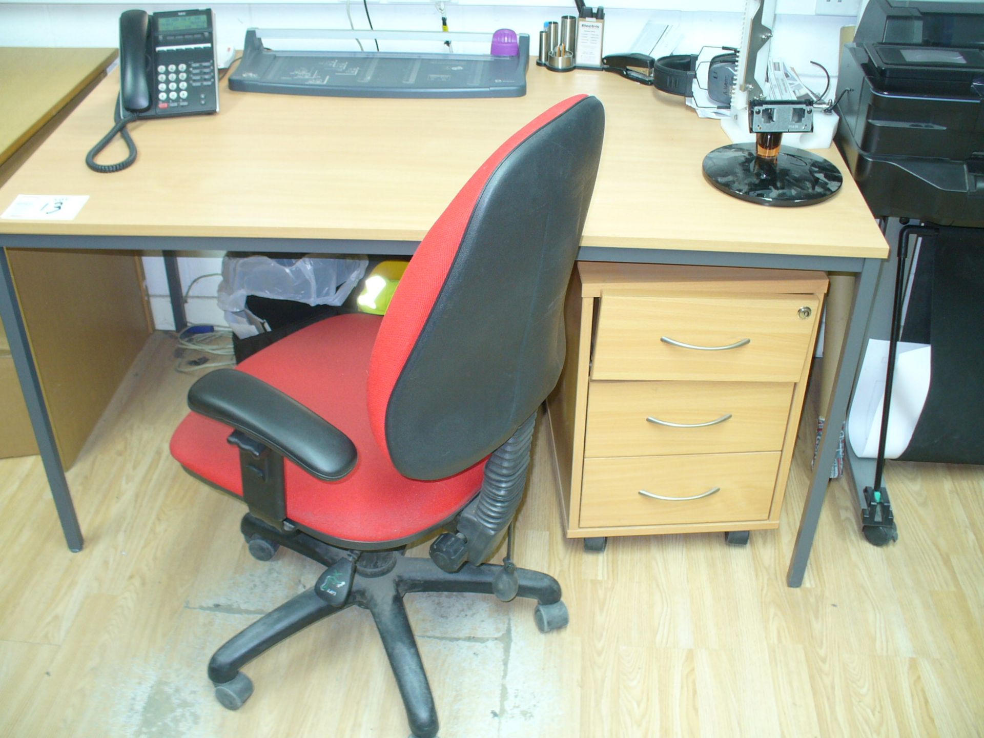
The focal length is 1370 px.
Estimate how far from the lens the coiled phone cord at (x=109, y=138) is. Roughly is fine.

about 2.3 meters

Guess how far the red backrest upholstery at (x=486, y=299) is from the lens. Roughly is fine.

about 1.8 meters

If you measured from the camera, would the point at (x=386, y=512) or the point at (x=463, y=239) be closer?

the point at (x=463, y=239)

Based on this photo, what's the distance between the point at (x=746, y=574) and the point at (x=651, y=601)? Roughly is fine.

about 0.2 meters

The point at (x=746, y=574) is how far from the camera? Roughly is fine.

about 2.5 meters

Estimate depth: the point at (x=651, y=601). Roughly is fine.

about 2.5 meters

